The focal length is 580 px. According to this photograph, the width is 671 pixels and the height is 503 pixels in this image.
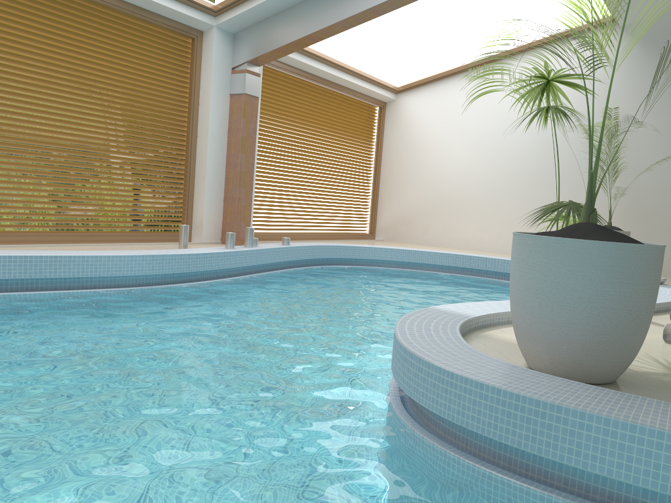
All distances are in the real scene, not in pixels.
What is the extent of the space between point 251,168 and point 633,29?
22.9 ft

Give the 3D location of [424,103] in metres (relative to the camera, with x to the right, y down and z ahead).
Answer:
(1.87, -3.11, 12.17)

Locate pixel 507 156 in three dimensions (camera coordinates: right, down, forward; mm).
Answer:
(3324, -1830, 11228)

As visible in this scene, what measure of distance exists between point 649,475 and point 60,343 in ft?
10.4

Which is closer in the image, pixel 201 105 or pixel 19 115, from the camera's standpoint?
pixel 19 115

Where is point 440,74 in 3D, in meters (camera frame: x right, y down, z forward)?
(2.13, -3.59, 11.82)

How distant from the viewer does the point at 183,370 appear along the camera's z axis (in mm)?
3189

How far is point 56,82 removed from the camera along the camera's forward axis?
6.79 m

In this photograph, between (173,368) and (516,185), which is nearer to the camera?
(173,368)

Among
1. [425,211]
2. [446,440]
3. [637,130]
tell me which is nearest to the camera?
[446,440]

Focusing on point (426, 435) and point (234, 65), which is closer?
point (426, 435)

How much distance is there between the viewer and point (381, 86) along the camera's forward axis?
1188 cm

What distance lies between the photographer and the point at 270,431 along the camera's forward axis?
7.99 ft

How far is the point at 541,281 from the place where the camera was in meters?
2.55

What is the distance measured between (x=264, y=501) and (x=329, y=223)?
1001 cm

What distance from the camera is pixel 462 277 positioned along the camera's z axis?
354 inches

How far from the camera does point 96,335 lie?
379 cm

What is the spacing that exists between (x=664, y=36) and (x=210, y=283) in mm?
8594

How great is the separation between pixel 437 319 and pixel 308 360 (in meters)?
0.83

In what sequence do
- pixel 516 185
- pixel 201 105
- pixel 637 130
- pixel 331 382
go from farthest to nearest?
1. pixel 516 185
2. pixel 637 130
3. pixel 201 105
4. pixel 331 382

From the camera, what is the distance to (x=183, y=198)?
8351mm

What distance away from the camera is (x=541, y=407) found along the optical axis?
81.6 inches

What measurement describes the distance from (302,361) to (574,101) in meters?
8.98
